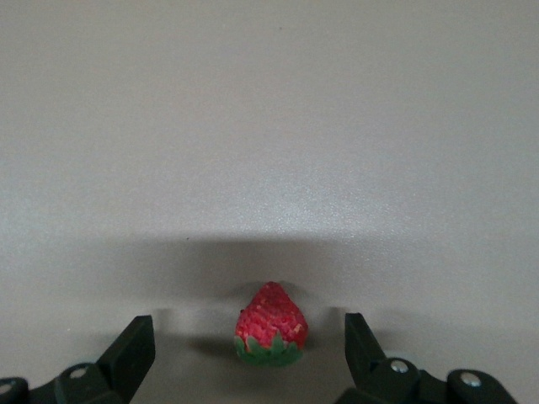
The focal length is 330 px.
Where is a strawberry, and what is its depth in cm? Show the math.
Location: (272, 328)
Opposite edges: (262, 365), (282, 289)
Size in the image = √((282 - 262)² + (365 - 289)²) = 79 px
Actual size ≈ 3.3 cm
Depth = focal length × actual size / size in the image = 330 × 3.3 / 79 = 13.8 cm
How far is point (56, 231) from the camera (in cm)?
17.0
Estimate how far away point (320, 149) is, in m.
0.17
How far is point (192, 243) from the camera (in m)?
0.17
